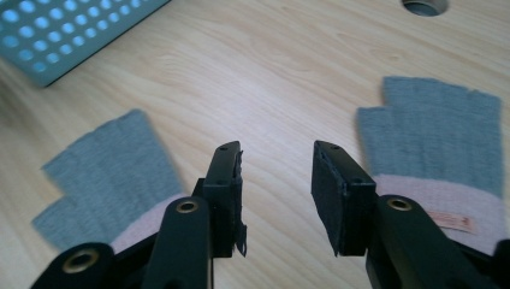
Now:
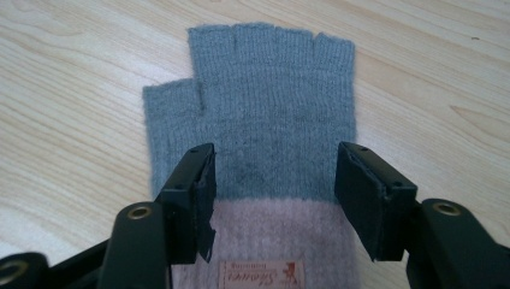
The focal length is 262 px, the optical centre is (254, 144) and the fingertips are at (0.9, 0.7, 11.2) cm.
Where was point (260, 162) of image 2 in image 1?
[440, 161]
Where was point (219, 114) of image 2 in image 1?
[408, 130]
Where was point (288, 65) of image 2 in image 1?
[451, 107]
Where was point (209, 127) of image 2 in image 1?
[402, 136]
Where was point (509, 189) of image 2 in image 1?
out of view
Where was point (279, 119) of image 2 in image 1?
[450, 139]
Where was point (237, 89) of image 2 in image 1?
[419, 117]
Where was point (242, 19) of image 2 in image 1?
[412, 73]
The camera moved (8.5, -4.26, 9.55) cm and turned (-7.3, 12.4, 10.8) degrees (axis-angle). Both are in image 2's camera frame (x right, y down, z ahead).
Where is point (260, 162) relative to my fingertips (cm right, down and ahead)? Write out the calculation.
Match in image 1: (440, 161)
Lens distortion: small
Without the rotation = (440, 161) rotated by (7.3, -12.4, -10.8) degrees = (363, 101)
Disparity in x = 363 - 260 = 103 px
Pixels from centre = 363 - 254 = 109 px
Depth = (focal length * move right - pixels from centre * move ahead) / disparity = (262 * 8.5 - 109 * 9.55) / 103 = (2227 - 1040.95) / 103 = 1186.05 / 103 = 11.5 cm
Right of the camera = (x - centre x) * depth / focal length = (260 - 254) * 11.5 / 262 = 0.3 cm
Down from the camera = (y - centre y) * depth / focal length = (162 - 144) * 11.5 / 262 = 0.8 cm
Offset = (right, down, depth) - fingertips = (0.3, 0.8, 11.5) - (0.9, 0.7, 11.2) = (-0.6, 0.1, 0.3) cm
Between the fingers? yes
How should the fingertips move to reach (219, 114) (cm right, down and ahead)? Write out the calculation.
Match in image 1: (408, 130)
Lens distortion: small
Without the rotation = (408, 130) rotated by (7.3, -12.4, -10.8) degrees = (334, 77)
Disparity in x = 334 - 219 = 115 px
Pixels from centre = 334 - 254 = 80 px
Depth = (focal length * move right - pixels from centre * move ahead) / disparity = (262 * 8.5 - 80 * 9.55) / 115 = (2227 - 764) / 115 = 1463 / 115 = 12.7 cm
Right of the camera = (x - centre x) * depth / focal length = (219 - 254) * 12.7 / 262 = -1.7 cm
Down from the camera = (y - centre y) * depth / focal length = (114 - 144) * 12.7 / 262 = -1.5 cm
Offset = (right, down, depth) - fingertips = (-1.7, -1.5, 12.7) - (0.9, 0.7, 11.2) = (-2.6, -2.2, 1.5) cm
Between the fingers? no
